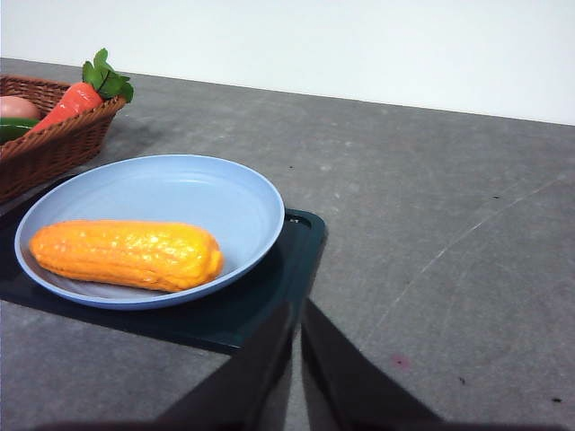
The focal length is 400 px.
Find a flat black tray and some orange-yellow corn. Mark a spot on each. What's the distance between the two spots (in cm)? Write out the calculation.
Flat black tray: at (269, 296), depth ~ 29.1 cm
Orange-yellow corn: at (125, 254), depth ~ 26.3 cm
Difference in the image plane ~ 9.8 cm
Depth difference = 29.1 - 26.3 = 2.8 cm
Total distance = sqrt(difference in the image plane**2 + depth difference**2) = sqrt(9.8**2 + 2.8**2) = 10.2 cm
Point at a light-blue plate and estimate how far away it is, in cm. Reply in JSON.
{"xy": [201, 193], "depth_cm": 39.0}
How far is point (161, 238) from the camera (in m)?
0.266
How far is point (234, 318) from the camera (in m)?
0.271
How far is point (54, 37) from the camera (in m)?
0.765
